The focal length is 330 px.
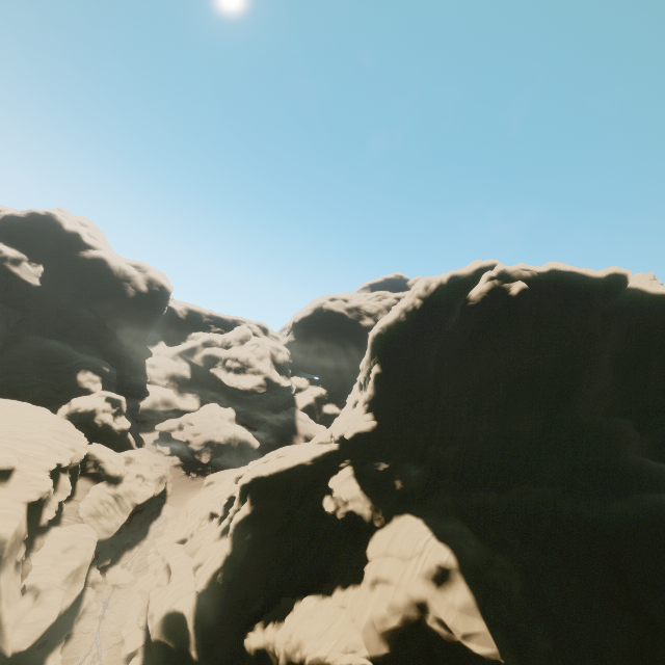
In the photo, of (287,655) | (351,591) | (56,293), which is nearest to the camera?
(287,655)

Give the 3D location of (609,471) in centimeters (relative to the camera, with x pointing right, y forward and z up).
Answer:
(2398, 2880, -1201)

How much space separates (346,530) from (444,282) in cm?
2500

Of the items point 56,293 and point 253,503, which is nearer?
point 253,503

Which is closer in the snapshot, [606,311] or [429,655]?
[429,655]

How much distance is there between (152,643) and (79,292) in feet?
206

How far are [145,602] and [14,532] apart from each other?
14050 mm

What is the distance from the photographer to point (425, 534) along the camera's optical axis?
25.0 m

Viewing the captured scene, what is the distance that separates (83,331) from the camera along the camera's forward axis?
214 feet

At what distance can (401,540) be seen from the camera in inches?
987

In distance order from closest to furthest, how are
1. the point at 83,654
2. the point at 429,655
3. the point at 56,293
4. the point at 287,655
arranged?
the point at 429,655, the point at 287,655, the point at 83,654, the point at 56,293

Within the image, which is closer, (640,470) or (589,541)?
(589,541)

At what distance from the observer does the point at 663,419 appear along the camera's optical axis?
31234 mm

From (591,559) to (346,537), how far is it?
18.2 metres

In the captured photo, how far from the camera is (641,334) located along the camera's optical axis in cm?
3194

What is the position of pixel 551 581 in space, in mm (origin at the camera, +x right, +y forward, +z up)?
(15202, 23109, -17296)

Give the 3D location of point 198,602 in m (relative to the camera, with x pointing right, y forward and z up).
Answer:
(-12.14, 30.23, -24.52)

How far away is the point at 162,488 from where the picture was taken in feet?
160

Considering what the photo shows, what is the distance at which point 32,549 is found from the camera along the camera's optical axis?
29.5 meters

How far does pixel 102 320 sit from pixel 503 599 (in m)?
76.5

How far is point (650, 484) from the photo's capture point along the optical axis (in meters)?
27.1

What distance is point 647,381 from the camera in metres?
31.4

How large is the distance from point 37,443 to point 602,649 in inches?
1996
